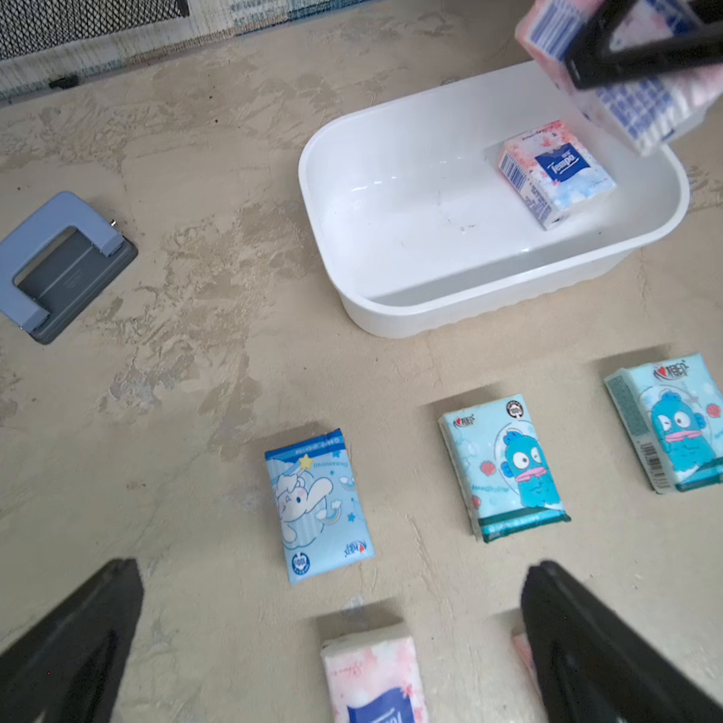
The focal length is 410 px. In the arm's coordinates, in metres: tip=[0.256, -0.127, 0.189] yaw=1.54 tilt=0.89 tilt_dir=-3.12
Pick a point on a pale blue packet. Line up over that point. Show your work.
Pale blue packet: at (327, 543)
Spot straight below the gripper: (350, 559)
Gap right in the image ≈ -0.012 m
Gap up in the image ≈ 0.008 m
Image right, in the arm's axes = (cos(yaw), sin(yaw)) = (cos(1.54), sin(1.54)) = (0.031, 1.000)
Image up, in the arm's axes = (-sin(yaw), cos(yaw)) = (-1.000, 0.031)
Move = gap right × image right + gap up × image up = -0.012 × (0.031, 1.000) + 0.008 × (-1.000, 0.031) = (-0.008, -0.012) m
New position = tip + move = (0.256, -0.127) + (-0.008, -0.012) = (0.248, -0.139) m
Distance to move = √((-0.008)² + (-0.012)²) = 0.014 m
Lined up before moving (within 0.02 m)? 0.014 < 0.02, so yes
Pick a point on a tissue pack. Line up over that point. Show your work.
Tissue pack: at (693, 450)
Spot straight below the gripper: (350, 559)
Gap right in the image ≈ 0.199 m
Gap up in the image ≈ 0.053 m
Image right, in the arm's axes = (cos(yaw), sin(yaw)) = (cos(1.54), sin(1.54)) = (0.031, 1.000)
Image up, in the arm's axes = (-sin(yaw), cos(yaw)) = (-1.000, 0.031)
Move = gap right × image right + gap up × image up = 0.199 × (0.031, 1.000) + 0.053 × (-1.000, 0.031) = (-0.047, 0.201) m
New position = tip + move = (0.256, -0.127) + (-0.047, 0.201) = (0.209, 0.074) m
Distance to move = √((-0.047)² + 0.201²) = 0.206 m
Lined up before moving (within 0.02 m)? 0.206 ≥ 0.02, so no
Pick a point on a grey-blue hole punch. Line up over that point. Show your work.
Grey-blue hole punch: at (58, 259)
Spot straight below the gripper: (350, 559)
Gap right in the image ≈ -0.232 m
Gap up in the image ≈ 0.204 m
Image right, in the arm's axes = (cos(yaw), sin(yaw)) = (cos(1.54), sin(1.54)) = (0.031, 1.000)
Image up, in the arm's axes = (-sin(yaw), cos(yaw)) = (-1.000, 0.031)
Move = gap right × image right + gap up × image up = -0.232 × (0.031, 1.000) + 0.204 × (-1.000, 0.031) = (-0.211, -0.226) m
New position = tip + move = (0.256, -0.127) + (-0.211, -0.226) = (0.045, -0.353) m
Distance to move = √((-0.211)² + (-0.226)²) = 0.309 m
Lined up before moving (within 0.02 m)? 0.309 ≥ 0.02, so no
